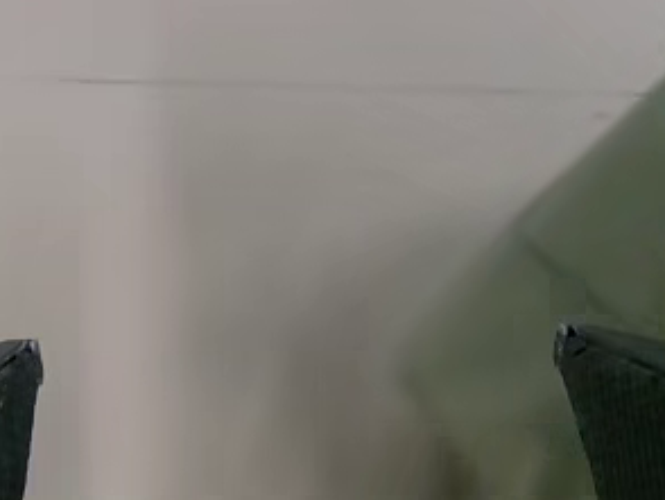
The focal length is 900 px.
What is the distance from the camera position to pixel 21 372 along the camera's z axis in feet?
0.302

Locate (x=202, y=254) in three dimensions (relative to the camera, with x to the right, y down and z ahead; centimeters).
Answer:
(-3.8, 0.1, 26.1)

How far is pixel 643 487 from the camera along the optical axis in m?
0.086

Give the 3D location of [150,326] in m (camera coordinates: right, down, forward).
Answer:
(-0.050, 0.021, 0.240)

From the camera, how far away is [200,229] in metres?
0.267

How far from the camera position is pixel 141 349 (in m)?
0.236

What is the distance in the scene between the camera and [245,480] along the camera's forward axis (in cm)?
22.0

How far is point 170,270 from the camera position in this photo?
25.4 centimetres

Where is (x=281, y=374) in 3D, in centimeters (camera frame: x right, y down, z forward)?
(-1.4, 3.4, 24.1)

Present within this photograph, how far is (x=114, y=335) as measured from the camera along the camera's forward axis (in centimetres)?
23.6

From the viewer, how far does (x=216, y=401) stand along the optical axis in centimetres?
23.2

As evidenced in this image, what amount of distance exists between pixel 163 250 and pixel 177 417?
5.5cm

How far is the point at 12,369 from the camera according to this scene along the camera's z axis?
0.089 meters
